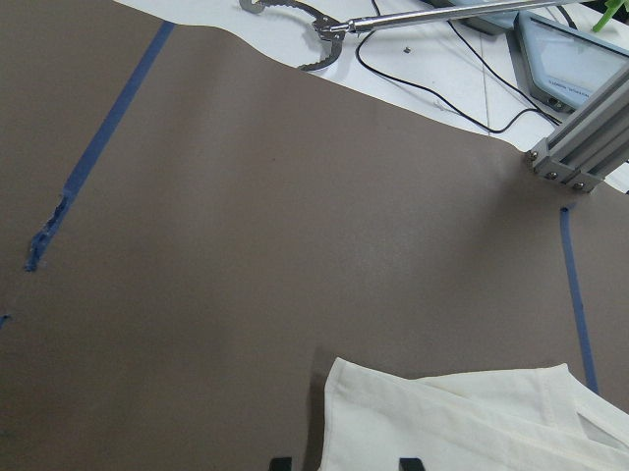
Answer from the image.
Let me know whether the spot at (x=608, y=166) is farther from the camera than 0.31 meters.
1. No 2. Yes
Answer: 2. Yes
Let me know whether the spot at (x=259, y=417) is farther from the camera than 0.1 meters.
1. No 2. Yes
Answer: 2. Yes
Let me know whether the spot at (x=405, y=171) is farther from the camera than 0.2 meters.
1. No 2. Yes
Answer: 2. Yes
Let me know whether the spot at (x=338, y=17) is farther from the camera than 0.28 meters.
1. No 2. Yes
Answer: 2. Yes
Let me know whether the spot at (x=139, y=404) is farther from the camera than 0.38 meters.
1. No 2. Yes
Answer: 1. No
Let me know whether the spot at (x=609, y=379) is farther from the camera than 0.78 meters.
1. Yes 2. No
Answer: 2. No
